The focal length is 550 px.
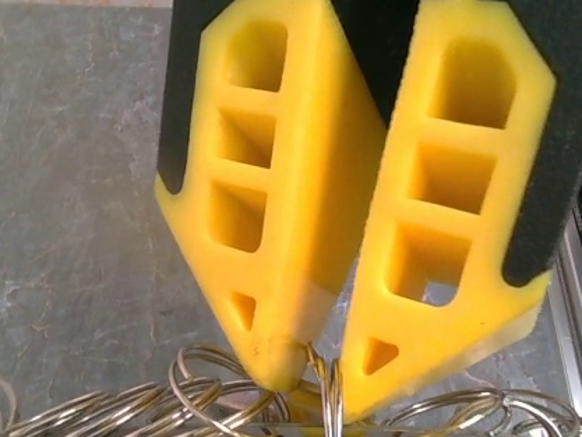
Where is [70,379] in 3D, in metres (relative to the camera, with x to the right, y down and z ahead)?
(-0.123, 0.090, 0.309)

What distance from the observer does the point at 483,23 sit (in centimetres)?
7.0

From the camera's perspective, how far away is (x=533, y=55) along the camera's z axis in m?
0.068

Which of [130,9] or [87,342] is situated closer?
[87,342]

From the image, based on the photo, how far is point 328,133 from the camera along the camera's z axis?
0.296 feet

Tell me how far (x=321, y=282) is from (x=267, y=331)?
0.018 m

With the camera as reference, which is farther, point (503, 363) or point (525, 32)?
point (503, 363)

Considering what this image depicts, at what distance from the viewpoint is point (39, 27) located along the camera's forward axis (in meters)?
0.566

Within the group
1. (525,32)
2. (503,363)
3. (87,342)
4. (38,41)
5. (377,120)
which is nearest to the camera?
(525,32)

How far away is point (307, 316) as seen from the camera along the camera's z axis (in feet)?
0.316

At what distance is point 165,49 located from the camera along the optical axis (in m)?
0.531

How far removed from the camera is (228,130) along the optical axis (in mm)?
90

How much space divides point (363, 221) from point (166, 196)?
0.138ft

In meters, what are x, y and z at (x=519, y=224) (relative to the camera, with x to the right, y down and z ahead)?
(0.029, 0.001, 0.068)

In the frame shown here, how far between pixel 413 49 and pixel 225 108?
0.030 meters

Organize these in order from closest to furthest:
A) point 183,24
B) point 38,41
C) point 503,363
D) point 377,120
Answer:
point 183,24 < point 377,120 < point 503,363 < point 38,41

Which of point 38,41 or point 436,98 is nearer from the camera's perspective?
point 436,98

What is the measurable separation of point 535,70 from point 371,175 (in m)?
0.049

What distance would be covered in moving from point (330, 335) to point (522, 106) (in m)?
0.261

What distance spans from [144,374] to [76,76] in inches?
12.24

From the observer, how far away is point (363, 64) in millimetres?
98

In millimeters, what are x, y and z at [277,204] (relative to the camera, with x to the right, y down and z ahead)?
(-2, -2, 84)

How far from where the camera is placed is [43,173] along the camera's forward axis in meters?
0.425
